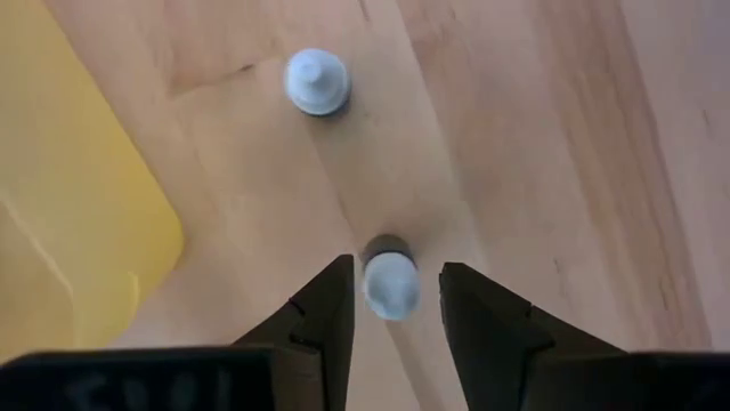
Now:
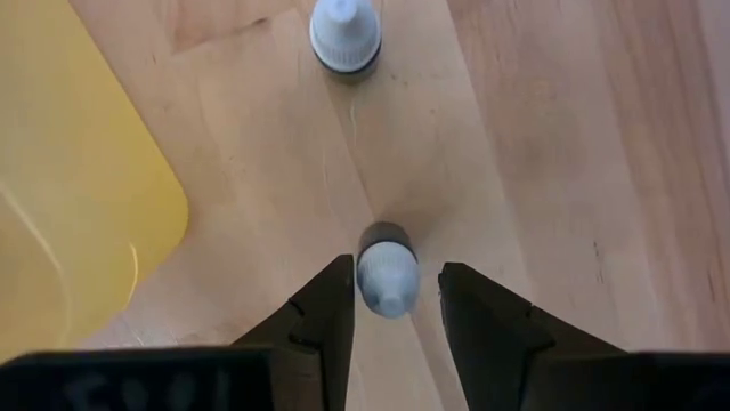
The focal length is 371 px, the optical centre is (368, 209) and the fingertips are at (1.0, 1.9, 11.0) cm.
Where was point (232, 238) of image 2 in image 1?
[224, 260]
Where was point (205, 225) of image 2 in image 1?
[199, 249]
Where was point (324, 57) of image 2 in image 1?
[300, 105]
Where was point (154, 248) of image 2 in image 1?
[152, 269]
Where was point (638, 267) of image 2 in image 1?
[597, 280]
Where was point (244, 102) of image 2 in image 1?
[233, 139]
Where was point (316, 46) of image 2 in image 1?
[292, 96]
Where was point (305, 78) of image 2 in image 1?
[287, 117]
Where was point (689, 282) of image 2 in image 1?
[644, 292]
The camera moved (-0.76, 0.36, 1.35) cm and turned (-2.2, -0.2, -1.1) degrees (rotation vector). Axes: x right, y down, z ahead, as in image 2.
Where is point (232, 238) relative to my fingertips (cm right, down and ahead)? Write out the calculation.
In image 1: (224, 260)
Lens distortion: small
Without the rotation = (224, 260) rotated by (2.2, 0.2, 1.1) degrees = (225, 243)
Parallax in x = 225 - 232 = -7 px, too small to triangulate
Estimated depth ≈ 13.3 cm
Right of the camera = (x - centre x) × depth / focal length = (232 - 368) × 13.3 / 371 = -4.9 cm
Down from the camera = (y - centre y) × depth / focal length = (238 - 209) × 13.3 / 371 = 1.0 cm
Offset = (right, down, depth) - fingertips = (-4.9, 1.0, 13.3) - (1.0, 1.9, 11.0) = (-5.9, -0.9, 2.3) cm
If I closed now, would that point be between the fingertips? no
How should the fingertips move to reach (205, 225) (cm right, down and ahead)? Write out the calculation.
In image 1: (199, 249)
Lens distortion: small
Without the rotation = (199, 249) rotated by (2.2, 0.2, 1.1) degrees = (201, 231)
Parallax in y = 231 - 225 = 6 px, too small to triangulate
Estimated depth ≈ 13.2 cm
Right of the camera = (x - centre x) × depth / focal length = (205 - 368) × 13.2 / 371 = -5.8 cm
Down from the camera = (y - centre y) × depth / focal length = (225 - 209) × 13.2 / 371 = 0.6 cm
Offset = (right, down, depth) - fingertips = (-5.8, 0.6, 13.2) - (1.0, 1.9, 11.0) = (-6.8, -1.3, 2.2) cm
If I closed now, would that point be between the fingertips? no
